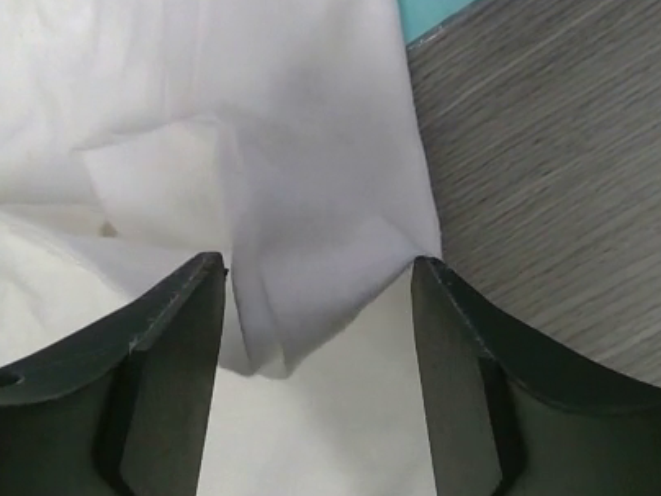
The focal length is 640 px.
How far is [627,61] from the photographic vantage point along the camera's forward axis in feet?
0.60

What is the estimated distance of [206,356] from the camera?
0.14m

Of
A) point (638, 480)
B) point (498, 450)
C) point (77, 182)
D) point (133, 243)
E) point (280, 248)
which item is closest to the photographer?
point (638, 480)

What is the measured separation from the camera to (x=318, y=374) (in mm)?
205

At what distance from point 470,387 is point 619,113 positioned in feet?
0.41

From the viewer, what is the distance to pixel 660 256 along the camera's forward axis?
0.614 ft

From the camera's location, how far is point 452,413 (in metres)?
0.11

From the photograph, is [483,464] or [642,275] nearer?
[483,464]

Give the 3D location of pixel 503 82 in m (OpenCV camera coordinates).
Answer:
(0.053, -0.051, 0.193)

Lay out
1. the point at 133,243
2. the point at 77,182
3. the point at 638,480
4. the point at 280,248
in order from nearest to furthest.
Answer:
1. the point at 638,480
2. the point at 280,248
3. the point at 133,243
4. the point at 77,182

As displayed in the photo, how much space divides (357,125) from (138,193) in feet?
0.24

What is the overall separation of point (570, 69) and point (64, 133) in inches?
6.77

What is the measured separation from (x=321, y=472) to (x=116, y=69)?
0.499 feet

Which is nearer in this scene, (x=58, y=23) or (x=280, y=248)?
(x=280, y=248)

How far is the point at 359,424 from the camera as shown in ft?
0.67

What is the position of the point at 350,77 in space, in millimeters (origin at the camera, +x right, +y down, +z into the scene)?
(6, -51, 190)

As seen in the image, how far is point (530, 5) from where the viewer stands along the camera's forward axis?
188 mm

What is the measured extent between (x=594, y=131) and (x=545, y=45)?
30mm

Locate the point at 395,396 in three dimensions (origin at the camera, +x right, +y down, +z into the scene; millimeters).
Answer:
(20, 45, 201)

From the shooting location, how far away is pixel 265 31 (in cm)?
19.3

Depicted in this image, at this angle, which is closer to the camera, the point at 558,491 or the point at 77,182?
the point at 558,491

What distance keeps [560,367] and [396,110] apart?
0.12m

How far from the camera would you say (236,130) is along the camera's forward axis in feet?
0.63
